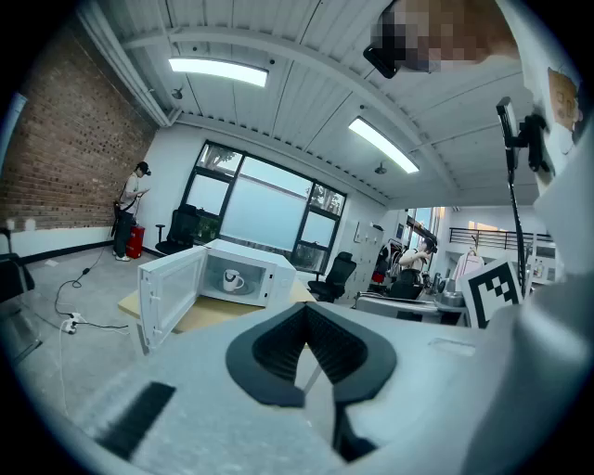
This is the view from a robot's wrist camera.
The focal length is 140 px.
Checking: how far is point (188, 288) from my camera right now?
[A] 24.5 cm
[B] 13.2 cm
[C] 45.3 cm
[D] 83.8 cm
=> [C] 45.3 cm
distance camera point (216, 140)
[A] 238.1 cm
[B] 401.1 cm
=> [A] 238.1 cm
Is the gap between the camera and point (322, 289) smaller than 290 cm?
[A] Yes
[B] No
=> [A] Yes
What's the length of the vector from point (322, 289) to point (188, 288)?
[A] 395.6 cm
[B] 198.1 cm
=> [B] 198.1 cm
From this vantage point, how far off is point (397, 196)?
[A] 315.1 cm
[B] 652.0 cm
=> [A] 315.1 cm
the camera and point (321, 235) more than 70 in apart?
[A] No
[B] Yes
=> [B] Yes
